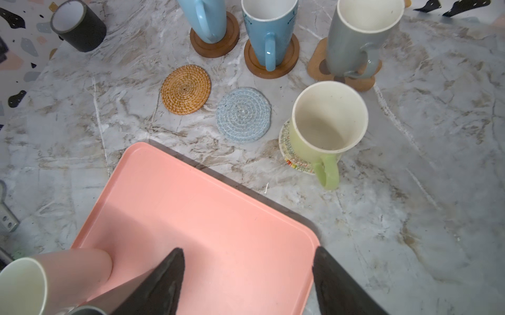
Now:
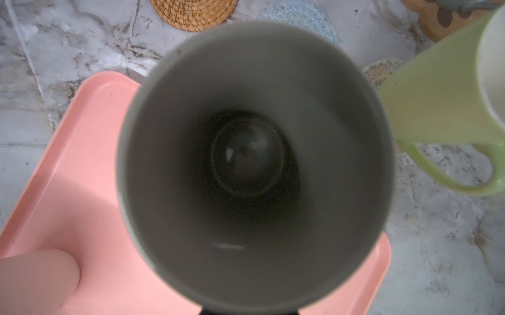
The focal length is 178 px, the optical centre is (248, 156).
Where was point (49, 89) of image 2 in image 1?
[109, 155]
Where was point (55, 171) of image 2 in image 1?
[106, 200]
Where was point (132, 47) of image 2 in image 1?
[152, 127]
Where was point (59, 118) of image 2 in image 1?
[112, 170]
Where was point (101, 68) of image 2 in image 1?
[136, 141]
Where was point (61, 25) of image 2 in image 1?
[119, 122]
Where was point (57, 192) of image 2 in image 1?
[106, 213]
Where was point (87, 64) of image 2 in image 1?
[129, 140]
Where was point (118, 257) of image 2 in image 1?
[134, 256]
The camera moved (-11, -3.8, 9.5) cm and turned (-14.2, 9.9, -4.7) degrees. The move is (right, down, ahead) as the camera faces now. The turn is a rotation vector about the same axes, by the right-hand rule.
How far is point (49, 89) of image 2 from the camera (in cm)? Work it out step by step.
Match in image 1: (109, 155)
Lens distortion: small
With the camera's turn undone = (109, 155) rotated by (14.2, -9.9, 4.7) degrees = (45, 90)
Disparity in x = 45 - 49 = -4 px, too small to triangulate
Estimated depth: about 19.7 cm
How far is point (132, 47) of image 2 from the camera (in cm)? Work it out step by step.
Match in image 1: (152, 127)
Lens distortion: small, but non-square pixels can throw off triangulation
Estimated depth: about 20.1 cm
